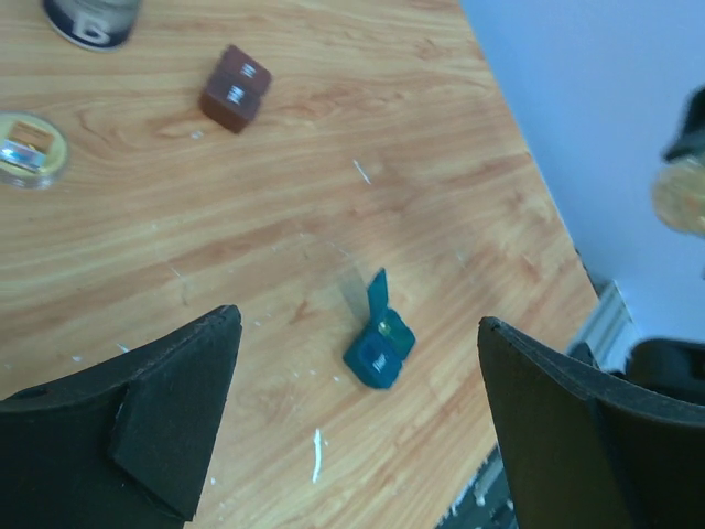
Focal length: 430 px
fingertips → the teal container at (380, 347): 19 centimeters
